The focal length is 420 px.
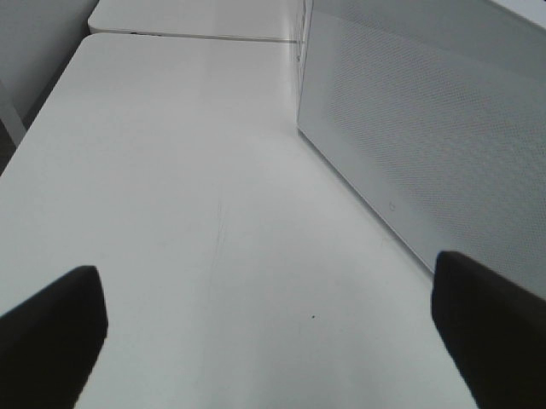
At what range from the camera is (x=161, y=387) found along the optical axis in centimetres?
32.9

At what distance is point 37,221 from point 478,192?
1.356 ft

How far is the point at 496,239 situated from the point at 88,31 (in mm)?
711

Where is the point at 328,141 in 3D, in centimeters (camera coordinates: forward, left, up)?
(48.9, -6.7, 5.1)

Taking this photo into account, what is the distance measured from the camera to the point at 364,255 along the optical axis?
419mm

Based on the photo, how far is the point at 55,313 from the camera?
0.095 metres

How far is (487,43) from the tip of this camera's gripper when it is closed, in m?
0.247

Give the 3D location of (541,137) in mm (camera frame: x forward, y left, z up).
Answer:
(267, -170, 30)

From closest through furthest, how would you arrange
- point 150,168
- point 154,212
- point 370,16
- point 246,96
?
point 370,16 < point 154,212 < point 150,168 < point 246,96

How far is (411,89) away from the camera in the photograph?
13.77 inches

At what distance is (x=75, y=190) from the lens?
46.4 cm

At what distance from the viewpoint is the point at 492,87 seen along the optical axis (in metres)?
0.286

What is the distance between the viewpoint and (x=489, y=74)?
0.935 ft

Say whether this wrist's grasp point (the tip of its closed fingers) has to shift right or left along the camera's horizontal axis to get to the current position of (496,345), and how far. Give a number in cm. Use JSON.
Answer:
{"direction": "right", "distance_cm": 4.9}

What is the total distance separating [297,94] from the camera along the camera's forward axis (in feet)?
1.960

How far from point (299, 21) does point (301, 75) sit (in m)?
0.182

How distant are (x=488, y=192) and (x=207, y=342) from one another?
25.2 centimetres

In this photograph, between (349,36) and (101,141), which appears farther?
(101,141)

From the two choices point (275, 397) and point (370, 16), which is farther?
point (370, 16)

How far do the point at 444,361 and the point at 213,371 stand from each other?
0.189 meters

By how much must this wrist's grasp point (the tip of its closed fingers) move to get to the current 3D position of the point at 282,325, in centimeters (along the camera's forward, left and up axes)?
(24.6, -1.0, -8.9)

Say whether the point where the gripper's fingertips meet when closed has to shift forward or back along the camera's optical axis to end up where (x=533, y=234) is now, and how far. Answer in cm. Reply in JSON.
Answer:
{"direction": "forward", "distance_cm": 17.4}

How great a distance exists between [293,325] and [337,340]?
39 mm

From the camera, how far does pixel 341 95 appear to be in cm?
43.7

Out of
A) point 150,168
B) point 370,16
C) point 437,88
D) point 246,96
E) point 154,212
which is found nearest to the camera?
point 437,88

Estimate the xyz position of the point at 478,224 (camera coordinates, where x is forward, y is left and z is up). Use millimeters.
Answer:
(335, -163, -31)
